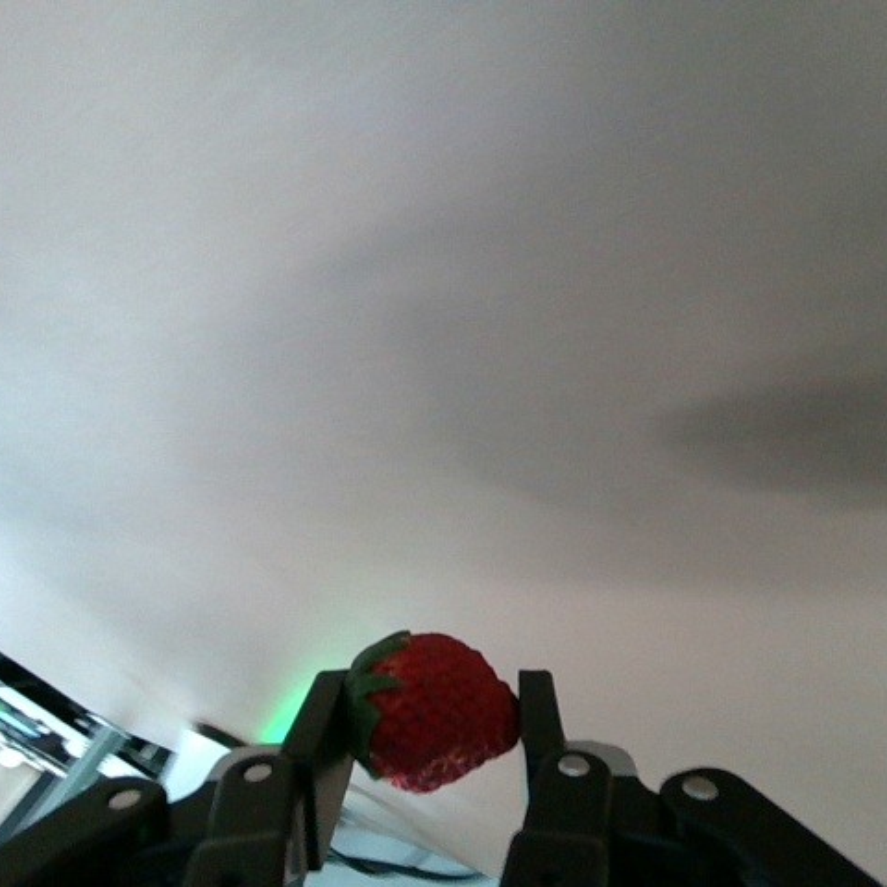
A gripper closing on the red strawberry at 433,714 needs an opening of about 3.3 cm.
